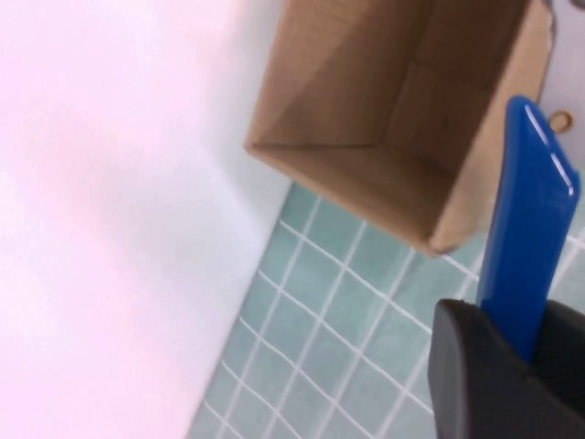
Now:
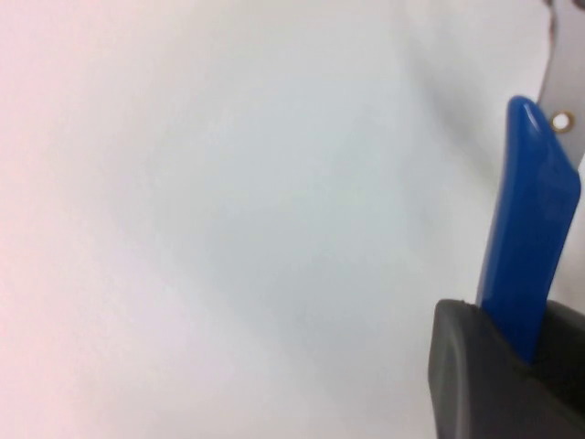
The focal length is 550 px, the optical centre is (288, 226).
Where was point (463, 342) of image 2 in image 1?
on the gripper
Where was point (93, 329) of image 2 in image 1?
out of view
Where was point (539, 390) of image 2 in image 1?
on the gripper
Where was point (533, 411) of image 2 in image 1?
on the gripper
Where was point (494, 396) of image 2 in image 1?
on the gripper
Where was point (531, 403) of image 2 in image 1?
on the gripper
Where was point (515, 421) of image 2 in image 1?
on the gripper
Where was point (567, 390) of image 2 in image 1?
on the gripper
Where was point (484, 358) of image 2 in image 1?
on the gripper
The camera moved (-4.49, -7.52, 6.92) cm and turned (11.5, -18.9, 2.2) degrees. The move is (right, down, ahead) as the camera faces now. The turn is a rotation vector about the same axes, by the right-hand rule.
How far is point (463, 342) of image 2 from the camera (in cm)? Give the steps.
Match in image 1: it moves with the camera, so can't triangulate
Depth by eye ≈ 8.8 cm
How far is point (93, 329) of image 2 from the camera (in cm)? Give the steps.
Match in image 1: out of view, so can't triangulate
Depth by eye ≈ 36.9 cm
